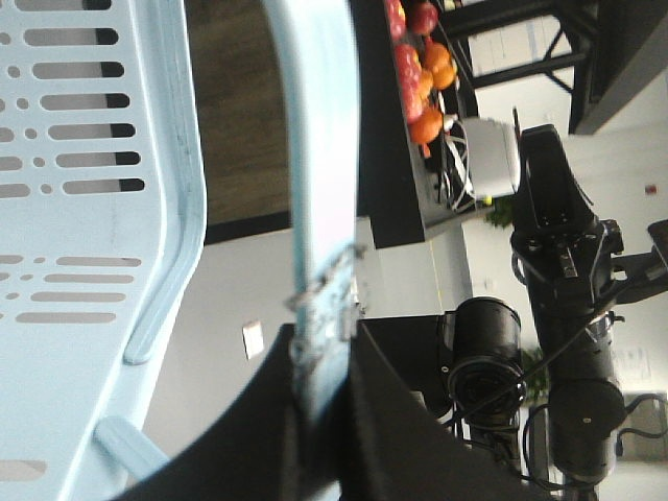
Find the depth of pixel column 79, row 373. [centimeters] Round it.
About 20 centimeters
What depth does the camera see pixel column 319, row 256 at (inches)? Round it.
About 3 inches
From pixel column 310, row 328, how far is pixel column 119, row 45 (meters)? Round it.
About 0.24 meters
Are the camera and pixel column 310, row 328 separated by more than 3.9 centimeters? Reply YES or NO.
YES
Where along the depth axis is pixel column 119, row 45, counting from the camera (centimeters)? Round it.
About 27 centimeters
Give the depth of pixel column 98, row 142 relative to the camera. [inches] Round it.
About 11 inches
